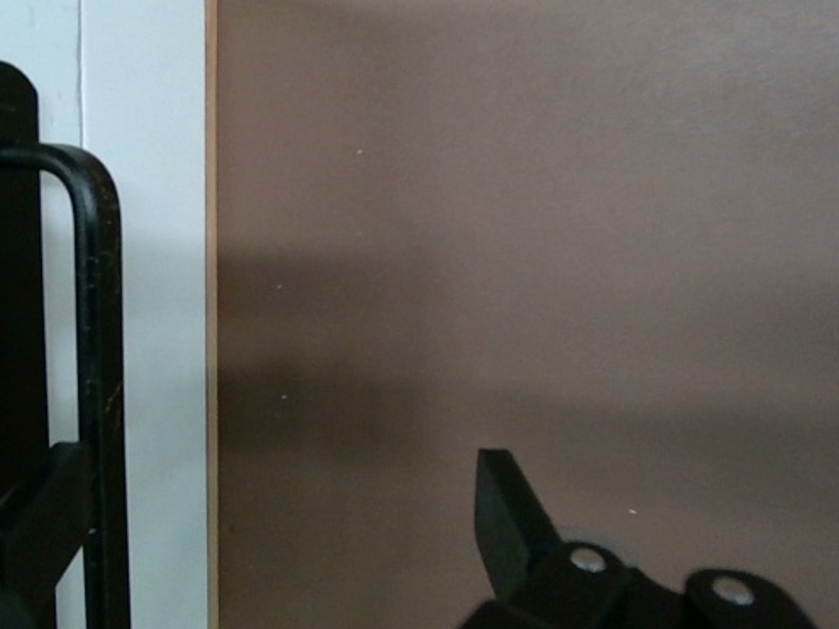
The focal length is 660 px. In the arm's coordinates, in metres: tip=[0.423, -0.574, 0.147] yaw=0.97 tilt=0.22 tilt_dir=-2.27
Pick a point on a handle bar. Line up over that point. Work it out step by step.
Handle bar: pixel (97, 334)
Spot straight below the gripper: (375, 343)
Gap right in the image ≈ -0.045 m
Gap up in the image ≈ 0.039 m
Image right, in the arm's axes = (cos(yaw), sin(yaw)) = (cos(0.97), sin(0.97)) = (0.565, 0.825)
Image up, in the arm's axes = (-sin(yaw), cos(yaw)) = (-0.825, 0.565)
Move = gap right * image right + gap up * image up = -0.045 * (0.565, 0.825) + 0.039 * (-0.825, 0.565) = (-0.058, -0.015) m
New position = tip + move = (0.423, -0.574) + (-0.058, -0.015) = (0.365, -0.589) m
Length of the move = sqrt((-0.058)^2 + (-0.015)^2) = 0.060 m
Already lined up (within 0.02 m)? 0.060 >= 0.02, so no
